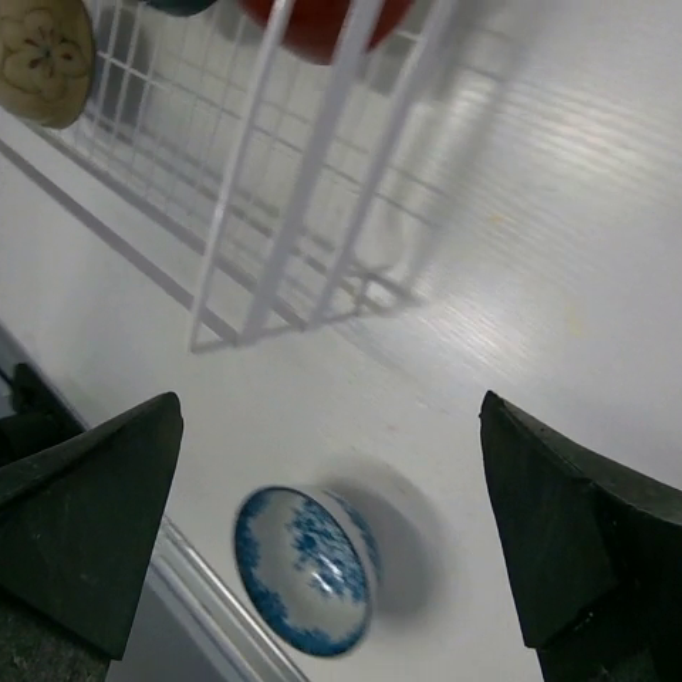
in this photo, which way does the red bowl at pixel (326, 24) have to slide to end up at the tan bowl at pixel (29, 49): right or left?
=> Left
Direction check: does moving the dish rack at pixel (259, 155) to the tan bowl at pixel (29, 49) mean going left or right in the image?
=> Left
Does pushing the gripper 100 millimetres ahead make its fingertips overshoot the tan bowl at pixel (29, 49)?
=> Nope
